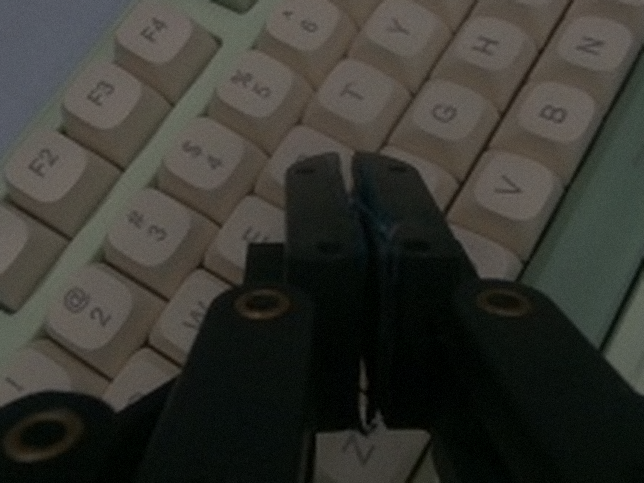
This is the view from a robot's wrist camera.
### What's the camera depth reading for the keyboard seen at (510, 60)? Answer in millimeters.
About 134 mm

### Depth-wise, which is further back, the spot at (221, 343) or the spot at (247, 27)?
The spot at (247, 27)

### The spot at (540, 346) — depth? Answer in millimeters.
About 70 mm

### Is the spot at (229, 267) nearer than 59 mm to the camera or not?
No

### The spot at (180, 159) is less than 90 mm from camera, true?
No

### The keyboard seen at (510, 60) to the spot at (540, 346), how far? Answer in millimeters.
About 82 mm

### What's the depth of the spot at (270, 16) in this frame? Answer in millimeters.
About 140 mm

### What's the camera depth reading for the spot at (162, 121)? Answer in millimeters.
About 141 mm

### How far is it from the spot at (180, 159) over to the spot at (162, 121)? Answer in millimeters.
About 17 mm

